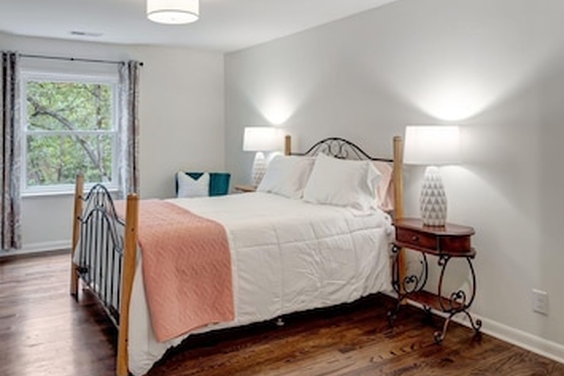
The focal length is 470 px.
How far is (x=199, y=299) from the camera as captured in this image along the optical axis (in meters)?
2.81

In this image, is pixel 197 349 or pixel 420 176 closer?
pixel 197 349

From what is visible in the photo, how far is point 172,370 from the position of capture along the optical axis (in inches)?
105

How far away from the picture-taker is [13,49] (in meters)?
4.74

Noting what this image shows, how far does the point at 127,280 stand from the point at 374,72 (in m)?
2.67

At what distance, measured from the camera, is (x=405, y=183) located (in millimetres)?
3864

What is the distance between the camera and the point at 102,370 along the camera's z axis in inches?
103

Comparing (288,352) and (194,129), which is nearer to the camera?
(288,352)

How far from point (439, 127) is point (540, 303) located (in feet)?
4.01

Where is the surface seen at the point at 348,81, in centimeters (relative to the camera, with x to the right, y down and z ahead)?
(59, -97, 433)

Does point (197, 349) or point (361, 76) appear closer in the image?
point (197, 349)

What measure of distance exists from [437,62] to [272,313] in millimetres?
2154

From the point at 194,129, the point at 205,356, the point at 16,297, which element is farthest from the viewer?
the point at 194,129

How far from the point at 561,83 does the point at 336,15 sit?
1984 mm

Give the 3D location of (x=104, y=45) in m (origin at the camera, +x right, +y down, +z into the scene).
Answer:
(-2.11, -1.69, 5.29)

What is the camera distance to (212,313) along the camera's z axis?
2.85m

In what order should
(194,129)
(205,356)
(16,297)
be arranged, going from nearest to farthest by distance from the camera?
1. (205,356)
2. (16,297)
3. (194,129)

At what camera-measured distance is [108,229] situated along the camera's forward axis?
3.09 m

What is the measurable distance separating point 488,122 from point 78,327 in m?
3.08

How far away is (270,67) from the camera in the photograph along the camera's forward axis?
533cm

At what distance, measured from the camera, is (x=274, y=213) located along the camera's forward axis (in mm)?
3479

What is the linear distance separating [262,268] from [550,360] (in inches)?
68.6

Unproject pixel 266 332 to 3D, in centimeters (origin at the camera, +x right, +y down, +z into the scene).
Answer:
(-12, 97, 327)
